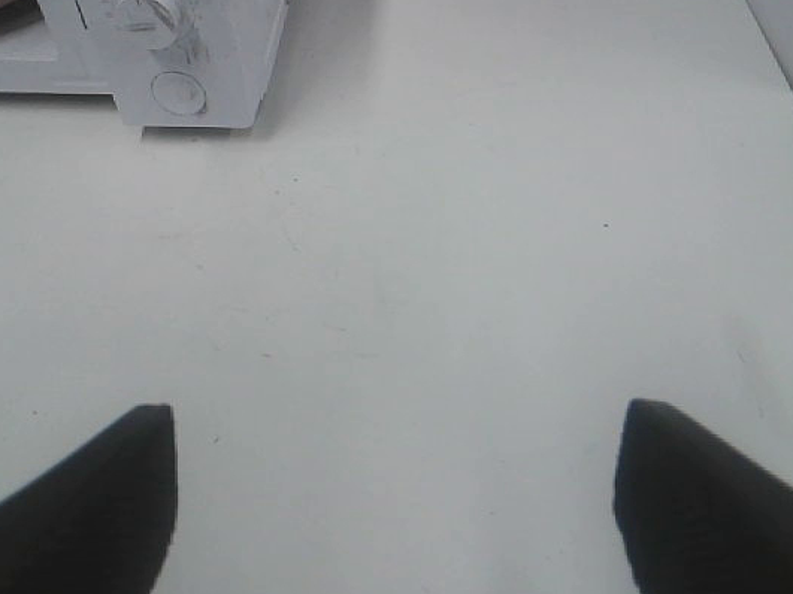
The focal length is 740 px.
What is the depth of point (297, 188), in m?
0.507
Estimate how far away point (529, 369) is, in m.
0.413
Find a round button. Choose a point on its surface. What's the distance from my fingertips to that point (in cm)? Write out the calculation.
Where the fingertips would meet: at (397, 456), depth ~ 12.0 cm
Round button: at (176, 90), depth ~ 50.0 cm
Ahead = object depth - fingertip depth = 50.0 - 12.0 = 38.0 cm
Right of the fingertips ~ -14.7 cm
Down from the fingertips ~ -14.6 cm
Straight-line distance = sqrt(ahead**2 + right**2 + down**2) = sqrt(38.0**2 + (-14.7)**2 + (-14.6)**2) = 43.3 cm
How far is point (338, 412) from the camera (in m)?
0.396
